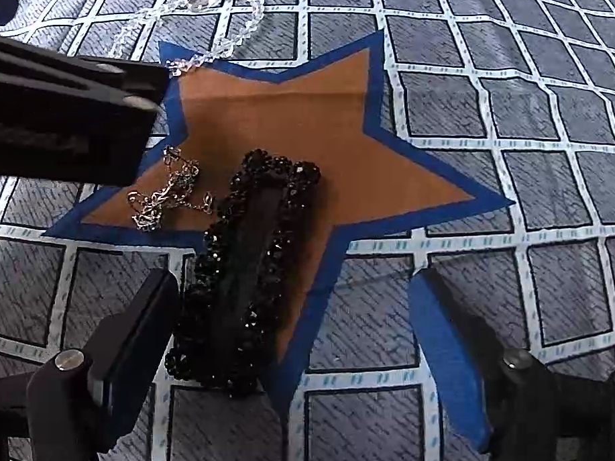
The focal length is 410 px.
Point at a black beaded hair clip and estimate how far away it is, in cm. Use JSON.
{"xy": [230, 316], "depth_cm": 11.6}
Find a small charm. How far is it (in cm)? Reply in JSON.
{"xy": [182, 176], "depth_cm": 14.4}
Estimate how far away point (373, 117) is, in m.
0.160
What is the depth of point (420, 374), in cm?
10.8
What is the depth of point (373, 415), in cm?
10.2
